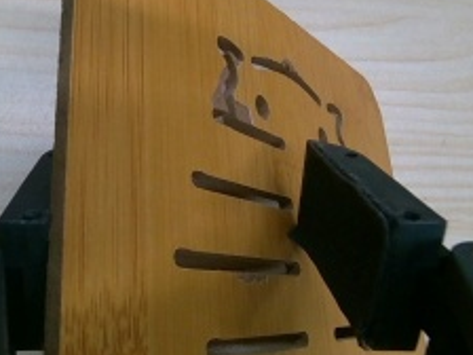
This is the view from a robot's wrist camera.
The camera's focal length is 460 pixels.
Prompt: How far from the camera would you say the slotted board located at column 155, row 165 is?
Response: approx. 7.8cm

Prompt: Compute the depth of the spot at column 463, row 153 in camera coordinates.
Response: approx. 20.0cm

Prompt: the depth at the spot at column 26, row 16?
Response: approx. 15.0cm

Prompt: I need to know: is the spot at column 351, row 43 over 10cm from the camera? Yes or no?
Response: yes

